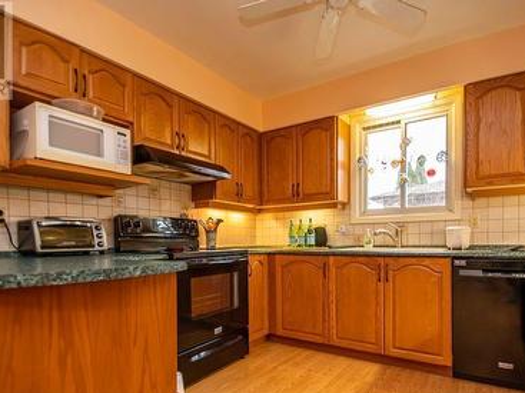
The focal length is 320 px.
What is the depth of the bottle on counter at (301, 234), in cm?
332.5
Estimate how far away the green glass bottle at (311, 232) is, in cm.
324.8
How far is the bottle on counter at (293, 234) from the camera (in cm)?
341.6
